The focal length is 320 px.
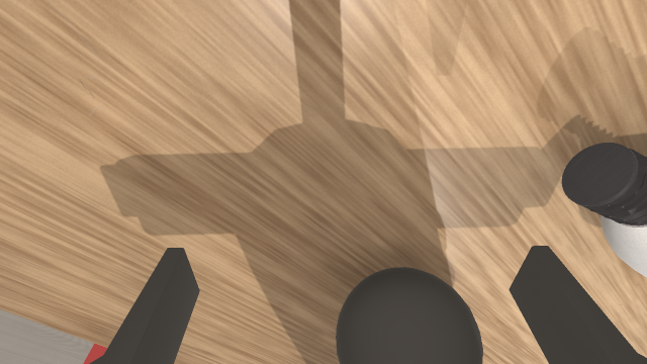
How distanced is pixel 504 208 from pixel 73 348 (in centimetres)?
172.1

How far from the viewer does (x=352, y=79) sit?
0.414ft

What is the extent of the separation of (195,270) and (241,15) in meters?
0.139

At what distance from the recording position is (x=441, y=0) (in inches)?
4.39

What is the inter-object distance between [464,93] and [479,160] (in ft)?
0.116

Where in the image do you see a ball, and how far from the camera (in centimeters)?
[406,322], 14.0 centimeters

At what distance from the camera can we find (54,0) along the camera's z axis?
0.354 ft

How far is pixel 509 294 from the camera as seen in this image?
0.210 metres

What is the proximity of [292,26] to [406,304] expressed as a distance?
0.406 feet

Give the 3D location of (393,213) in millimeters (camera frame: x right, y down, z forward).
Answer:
(36, 16, 167)

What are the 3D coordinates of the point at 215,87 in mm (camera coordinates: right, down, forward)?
(-42, -37, 126)

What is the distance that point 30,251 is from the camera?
174 mm

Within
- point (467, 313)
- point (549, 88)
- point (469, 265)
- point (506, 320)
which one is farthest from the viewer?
point (506, 320)

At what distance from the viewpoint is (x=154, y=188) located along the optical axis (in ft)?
0.502

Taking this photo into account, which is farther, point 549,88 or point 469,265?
point 469,265

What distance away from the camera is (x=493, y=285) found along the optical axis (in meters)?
0.204

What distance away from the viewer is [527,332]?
23.7cm
